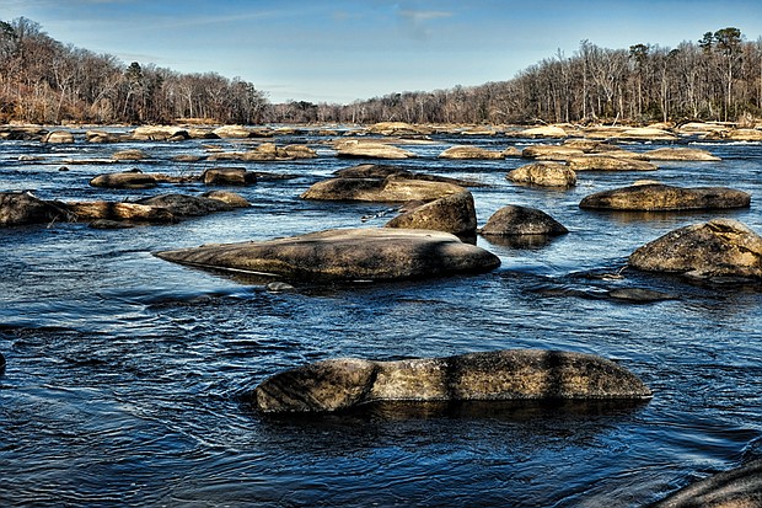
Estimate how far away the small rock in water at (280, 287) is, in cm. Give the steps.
Edges: (265, 288), (295, 288)
Actual size ≈ 33.3 cm
Size in the image = 295 - 265 = 30 px
Focal length ≈ 860 px
Depth = focal length · actual size / size in the image = 860 · 33.3 / 30 = 954.6 cm
